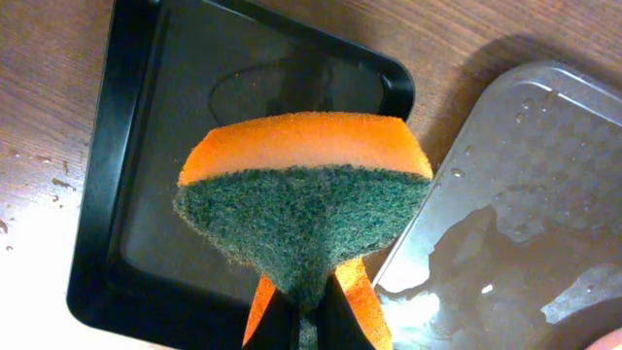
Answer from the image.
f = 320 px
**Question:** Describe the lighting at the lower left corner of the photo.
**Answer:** very bright, overexposed

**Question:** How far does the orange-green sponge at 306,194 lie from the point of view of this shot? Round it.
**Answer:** 0.06 metres

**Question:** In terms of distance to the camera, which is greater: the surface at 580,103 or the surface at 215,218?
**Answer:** the surface at 580,103

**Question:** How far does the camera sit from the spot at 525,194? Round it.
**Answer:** 0.27 metres

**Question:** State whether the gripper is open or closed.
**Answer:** closed, pinching an object

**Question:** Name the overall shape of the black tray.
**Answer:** rectangular with rounded corners

